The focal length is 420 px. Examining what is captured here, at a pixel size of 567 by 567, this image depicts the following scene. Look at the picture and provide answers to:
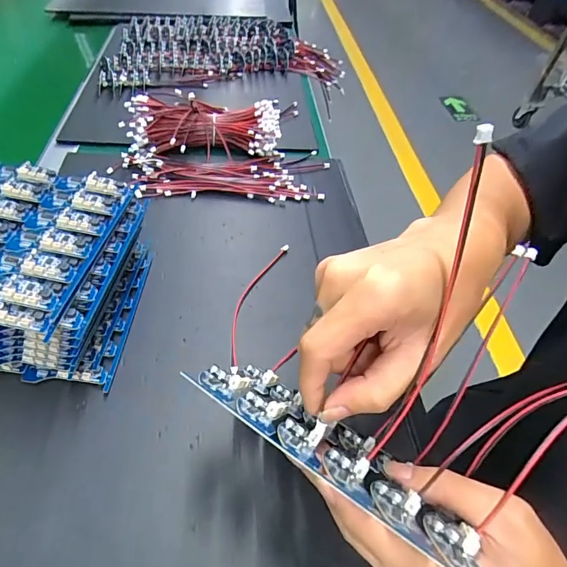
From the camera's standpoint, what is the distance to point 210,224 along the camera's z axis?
462mm

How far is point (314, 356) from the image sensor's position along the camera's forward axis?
0.677 ft

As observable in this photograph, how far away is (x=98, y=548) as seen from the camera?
0.763 feet

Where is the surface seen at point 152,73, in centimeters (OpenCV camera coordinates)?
(-23.6, -36.5, 70.5)

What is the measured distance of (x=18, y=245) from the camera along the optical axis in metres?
0.285

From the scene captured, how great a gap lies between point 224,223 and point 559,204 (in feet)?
0.949

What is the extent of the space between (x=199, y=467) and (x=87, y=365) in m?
0.119

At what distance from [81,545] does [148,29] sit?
0.910 meters

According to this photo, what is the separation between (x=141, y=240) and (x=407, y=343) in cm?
29.4

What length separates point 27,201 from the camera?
1.050ft

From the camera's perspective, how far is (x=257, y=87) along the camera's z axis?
73.9 cm

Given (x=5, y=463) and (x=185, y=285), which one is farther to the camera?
(x=185, y=285)

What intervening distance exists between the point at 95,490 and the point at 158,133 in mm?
433

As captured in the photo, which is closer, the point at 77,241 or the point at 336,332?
the point at 336,332

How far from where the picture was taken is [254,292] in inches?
15.72

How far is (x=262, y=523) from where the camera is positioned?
263 millimetres

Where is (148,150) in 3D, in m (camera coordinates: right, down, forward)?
(-0.180, -0.171, 0.520)

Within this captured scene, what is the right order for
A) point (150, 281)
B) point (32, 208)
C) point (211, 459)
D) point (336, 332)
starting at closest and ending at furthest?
point (336, 332), point (211, 459), point (32, 208), point (150, 281)

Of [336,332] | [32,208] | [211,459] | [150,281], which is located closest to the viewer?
[336,332]

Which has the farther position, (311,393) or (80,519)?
(80,519)

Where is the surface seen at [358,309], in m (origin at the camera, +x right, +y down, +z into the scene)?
(0.031, 0.012, 0.199)

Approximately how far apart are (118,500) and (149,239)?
25.2 centimetres

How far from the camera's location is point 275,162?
546 mm
